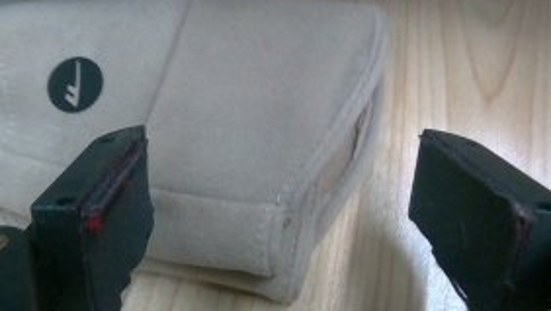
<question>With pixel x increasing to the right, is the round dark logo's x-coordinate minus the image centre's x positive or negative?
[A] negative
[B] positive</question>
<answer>A</answer>
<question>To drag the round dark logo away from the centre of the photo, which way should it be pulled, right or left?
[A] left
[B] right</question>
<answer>A</answer>
